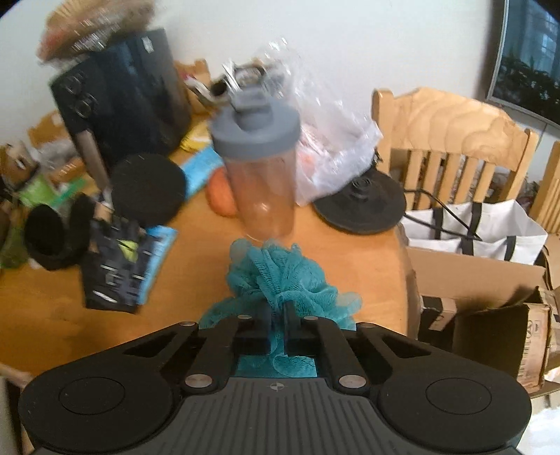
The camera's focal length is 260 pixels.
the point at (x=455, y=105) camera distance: 13.2 inches
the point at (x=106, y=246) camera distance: 12.3 inches
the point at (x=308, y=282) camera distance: 6.5 inches
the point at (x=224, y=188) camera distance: 13.5 inches
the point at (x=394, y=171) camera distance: 18.2 inches
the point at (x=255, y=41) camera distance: 22.0 inches
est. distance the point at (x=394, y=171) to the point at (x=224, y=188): 12.9 inches
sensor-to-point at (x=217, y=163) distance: 16.2 inches
